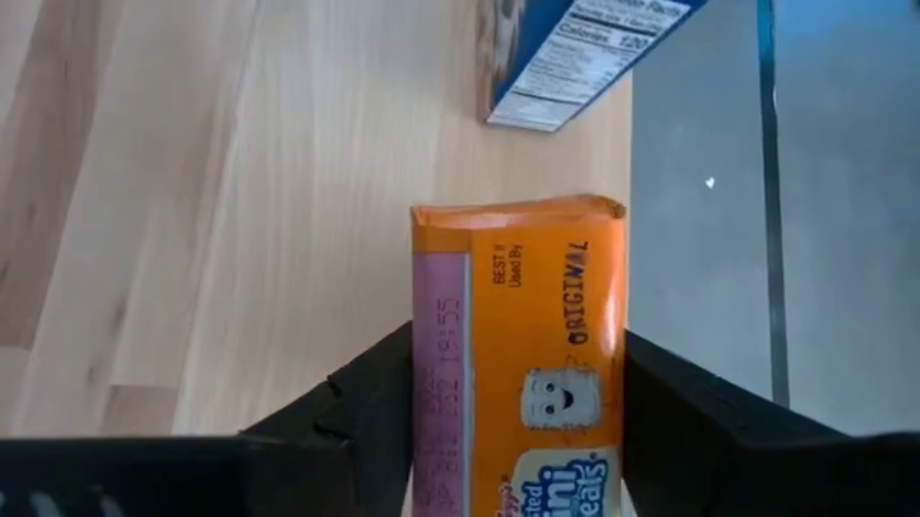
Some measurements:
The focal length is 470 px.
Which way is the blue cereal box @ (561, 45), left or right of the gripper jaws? right
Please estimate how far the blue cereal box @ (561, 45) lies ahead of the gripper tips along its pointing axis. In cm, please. 9
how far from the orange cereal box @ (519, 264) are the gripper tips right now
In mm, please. 34
